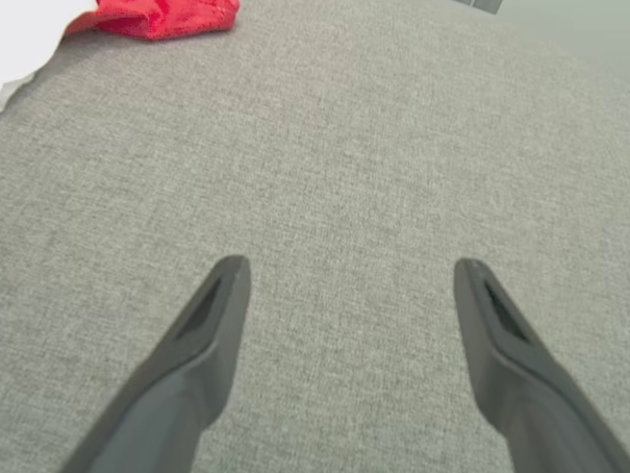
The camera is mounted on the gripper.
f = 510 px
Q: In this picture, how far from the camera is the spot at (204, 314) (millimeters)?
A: About 88 millimetres
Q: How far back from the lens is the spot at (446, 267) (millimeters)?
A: About 201 millimetres
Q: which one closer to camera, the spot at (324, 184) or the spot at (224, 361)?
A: The spot at (224, 361)
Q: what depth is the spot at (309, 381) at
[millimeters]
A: About 163 millimetres
